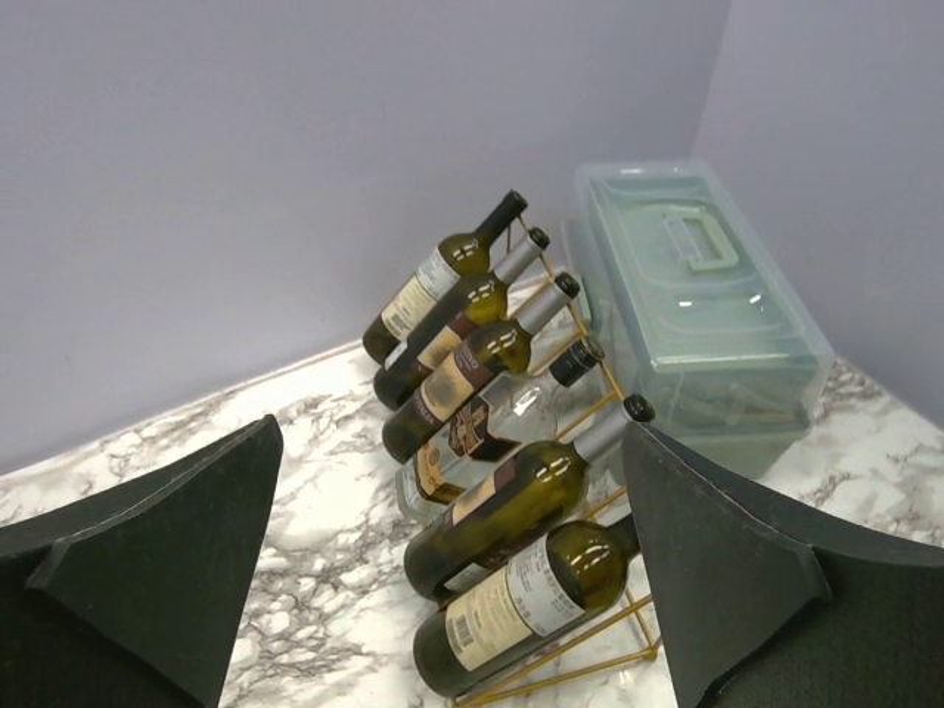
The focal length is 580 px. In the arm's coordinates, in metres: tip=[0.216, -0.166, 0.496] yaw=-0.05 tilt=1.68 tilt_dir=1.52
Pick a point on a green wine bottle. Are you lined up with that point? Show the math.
Green wine bottle: pixel (536, 487)
Where the gripper would land if it went straight down: below the image
Gap right in the image ≈ 0.053 m
Gap up in the image ≈ 0.189 m
Image right, in the arm's axes = (cos(yaw), sin(yaw)) = (cos(-0.05), sin(-0.05)) = (0.999, -0.050)
Image up, in the arm's axes = (-sin(yaw), cos(yaw)) = (0.050, 0.999)
Move = gap right × image right + gap up × image up = 0.053 × (0.999, -0.050) + 0.189 × (0.050, 0.999) = (0.062, 0.186) m
Target = tip + move = (0.216, -0.166) + (0.062, 0.186) = (0.278, 0.020) m
Distance to move = √(0.062² + 0.186²) = 0.196 m
Lined up (within 0.02 m)? 0.196 ≥ 0.02, so no
